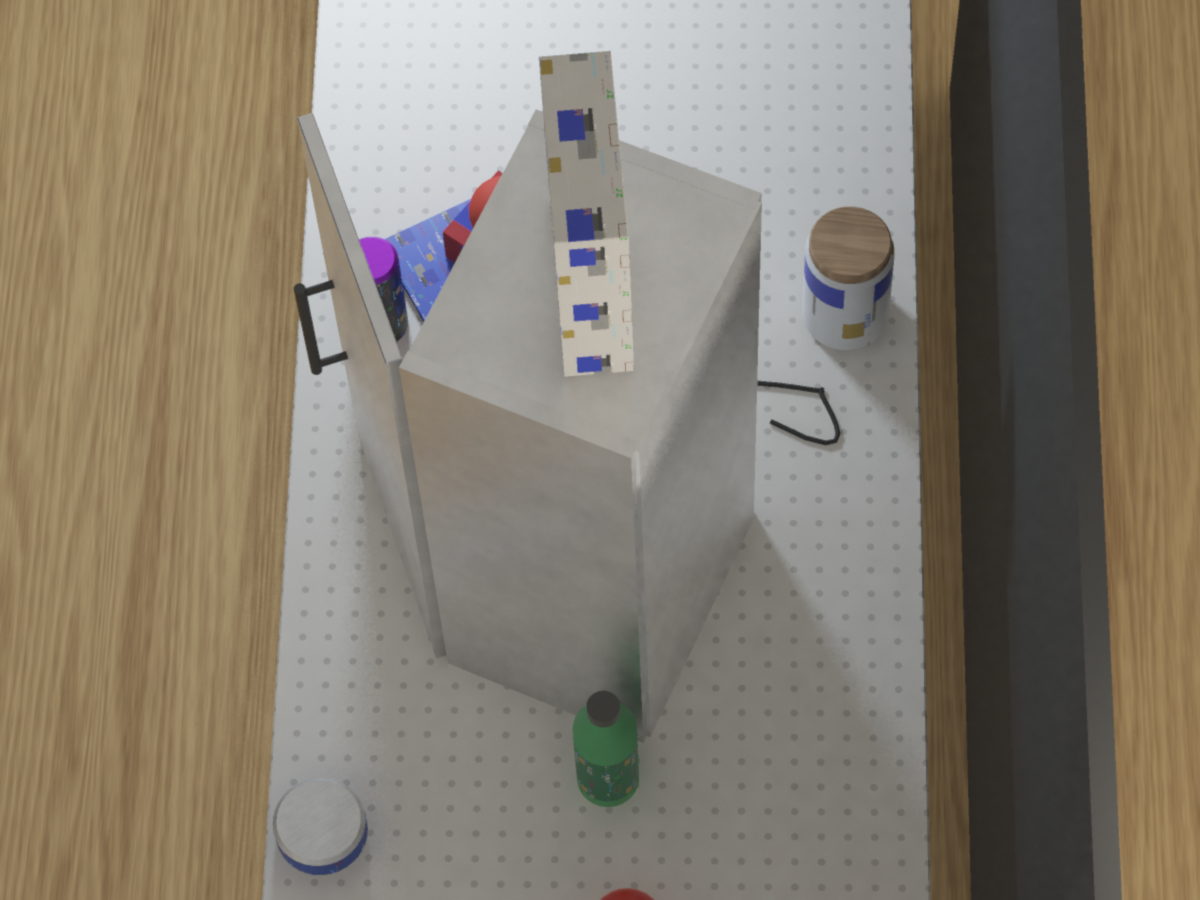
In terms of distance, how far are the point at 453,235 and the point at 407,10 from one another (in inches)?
12.33

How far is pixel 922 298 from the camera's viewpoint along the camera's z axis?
433.4 centimetres

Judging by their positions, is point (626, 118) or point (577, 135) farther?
point (626, 118)

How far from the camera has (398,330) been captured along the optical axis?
11.692ft

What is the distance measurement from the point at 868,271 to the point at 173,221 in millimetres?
1242

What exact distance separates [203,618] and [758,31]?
981 millimetres

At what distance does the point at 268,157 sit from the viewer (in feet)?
14.580

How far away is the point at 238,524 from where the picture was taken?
4.227 meters

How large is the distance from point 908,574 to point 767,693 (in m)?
0.182

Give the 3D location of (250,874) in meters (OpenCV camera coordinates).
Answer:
(-0.387, 0.470, 4.038)

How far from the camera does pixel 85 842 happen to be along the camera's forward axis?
406.0 cm

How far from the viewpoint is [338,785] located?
3.343m

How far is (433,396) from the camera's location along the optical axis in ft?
9.549

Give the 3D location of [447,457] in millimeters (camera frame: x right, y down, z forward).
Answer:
(-126, 6, 3005)

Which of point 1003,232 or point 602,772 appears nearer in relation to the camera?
point 602,772

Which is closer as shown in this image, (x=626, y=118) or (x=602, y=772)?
(x=602, y=772)

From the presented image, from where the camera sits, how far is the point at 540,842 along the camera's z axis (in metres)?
3.351
